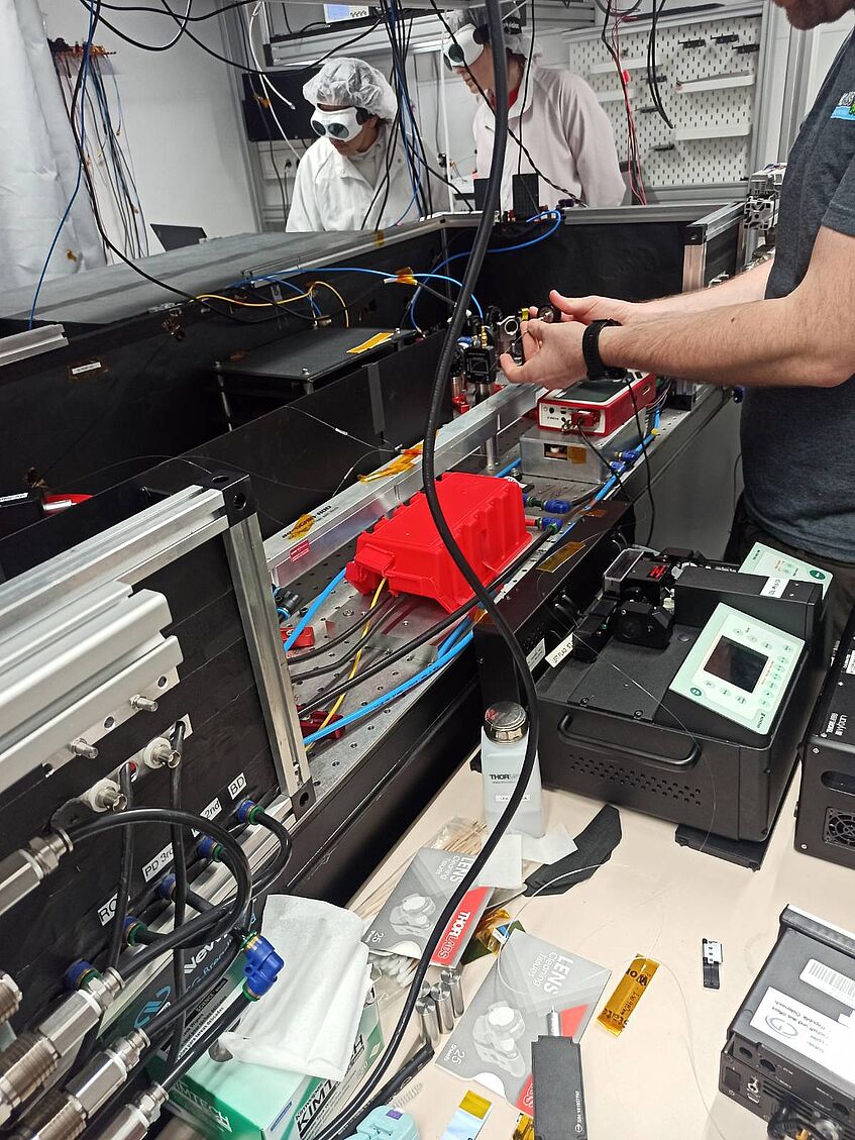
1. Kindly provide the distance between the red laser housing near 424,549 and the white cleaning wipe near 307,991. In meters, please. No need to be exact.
0.6m
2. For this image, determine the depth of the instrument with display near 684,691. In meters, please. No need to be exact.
1.2m
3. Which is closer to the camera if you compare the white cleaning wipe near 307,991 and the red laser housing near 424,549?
the white cleaning wipe
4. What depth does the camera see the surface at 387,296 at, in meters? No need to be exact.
2.1m
